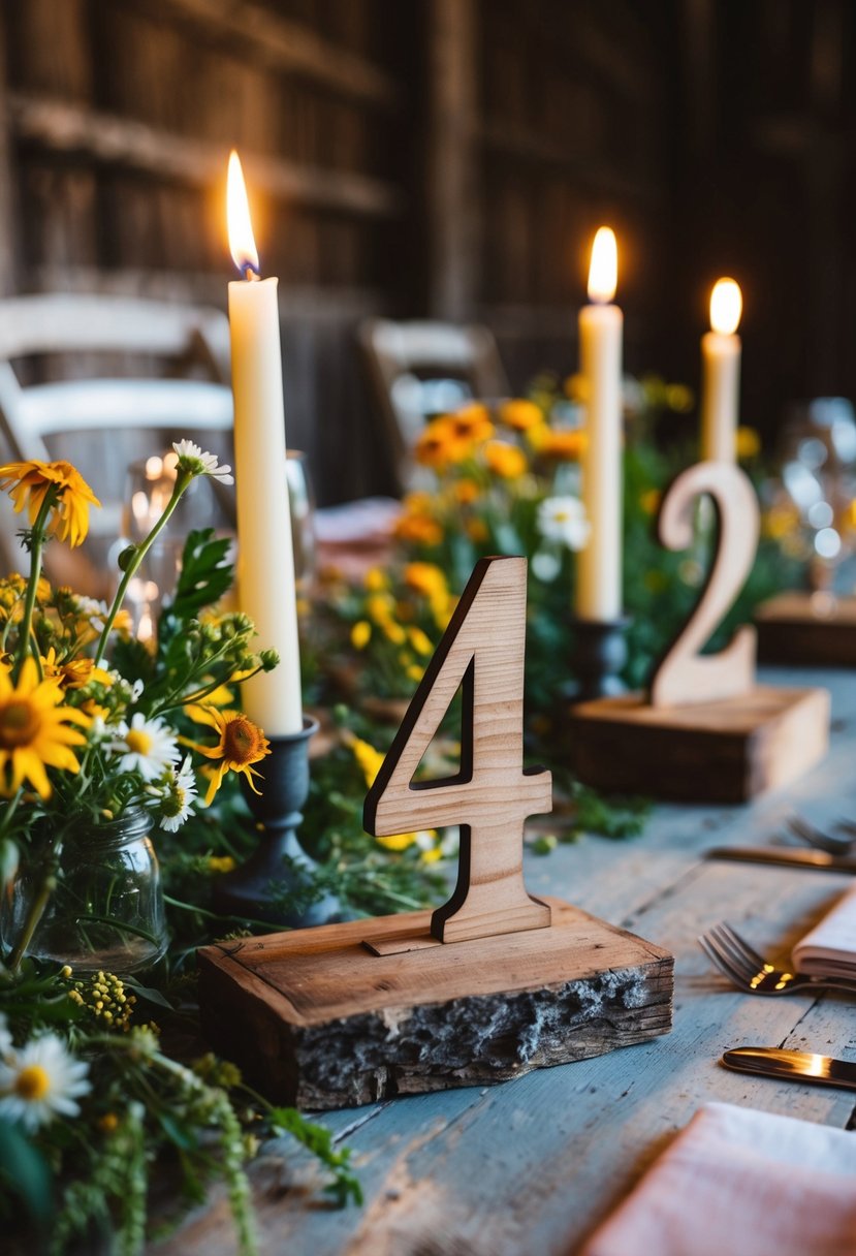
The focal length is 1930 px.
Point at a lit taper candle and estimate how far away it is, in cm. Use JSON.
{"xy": [262, 478], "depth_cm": 78.3}
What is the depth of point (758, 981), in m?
0.78
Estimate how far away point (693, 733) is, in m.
1.00
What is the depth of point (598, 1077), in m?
0.72
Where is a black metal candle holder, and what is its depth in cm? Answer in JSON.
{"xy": [277, 844], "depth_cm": 81.0}
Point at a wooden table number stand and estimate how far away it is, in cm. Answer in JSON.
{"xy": [460, 949], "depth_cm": 73.5}
